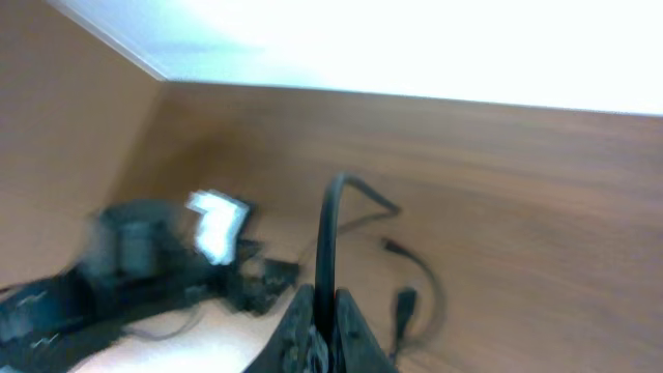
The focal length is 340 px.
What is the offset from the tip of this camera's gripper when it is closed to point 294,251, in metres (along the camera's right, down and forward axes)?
(-0.058, 0.079, 0.487)

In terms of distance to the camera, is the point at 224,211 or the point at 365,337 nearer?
the point at 365,337

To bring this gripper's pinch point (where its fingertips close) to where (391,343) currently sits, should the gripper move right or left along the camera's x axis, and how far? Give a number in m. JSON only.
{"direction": "right", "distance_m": 0.087}

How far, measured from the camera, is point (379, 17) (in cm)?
44.2

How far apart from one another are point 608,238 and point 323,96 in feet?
1.66

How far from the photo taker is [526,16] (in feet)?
1.19

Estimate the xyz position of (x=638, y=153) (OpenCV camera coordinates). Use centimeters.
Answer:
(38.9, -3.9, 41.8)

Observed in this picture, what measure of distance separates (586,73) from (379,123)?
0.973 ft

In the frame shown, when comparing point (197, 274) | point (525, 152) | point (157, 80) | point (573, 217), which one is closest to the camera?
point (197, 274)

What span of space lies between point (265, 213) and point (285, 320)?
22.66 inches

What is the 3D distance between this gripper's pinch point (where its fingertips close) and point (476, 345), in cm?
41.0

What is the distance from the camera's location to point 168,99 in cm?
92.1

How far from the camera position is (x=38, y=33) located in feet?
2.42

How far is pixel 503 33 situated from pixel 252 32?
0.40 metres

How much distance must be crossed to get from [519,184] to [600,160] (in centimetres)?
9.9

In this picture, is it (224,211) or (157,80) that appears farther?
(157,80)

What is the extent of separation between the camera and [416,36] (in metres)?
0.45

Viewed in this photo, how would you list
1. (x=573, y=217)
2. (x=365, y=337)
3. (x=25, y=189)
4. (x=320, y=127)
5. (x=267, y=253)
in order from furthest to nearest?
(x=25, y=189)
(x=320, y=127)
(x=267, y=253)
(x=573, y=217)
(x=365, y=337)

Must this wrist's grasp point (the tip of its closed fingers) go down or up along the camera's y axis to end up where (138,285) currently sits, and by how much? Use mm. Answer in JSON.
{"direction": "down", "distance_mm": 63}

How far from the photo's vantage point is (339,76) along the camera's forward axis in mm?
616

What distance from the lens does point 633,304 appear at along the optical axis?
14.62 inches

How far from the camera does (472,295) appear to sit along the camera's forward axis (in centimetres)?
44.1

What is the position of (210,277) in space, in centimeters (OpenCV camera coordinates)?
(-13.4, 10.4, 38.1)

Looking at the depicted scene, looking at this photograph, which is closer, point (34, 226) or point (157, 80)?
point (34, 226)

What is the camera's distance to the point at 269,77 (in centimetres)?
72.0

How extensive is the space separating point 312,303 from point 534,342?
43.1 centimetres

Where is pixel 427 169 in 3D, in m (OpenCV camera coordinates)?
(0.156, -0.025, 0.530)
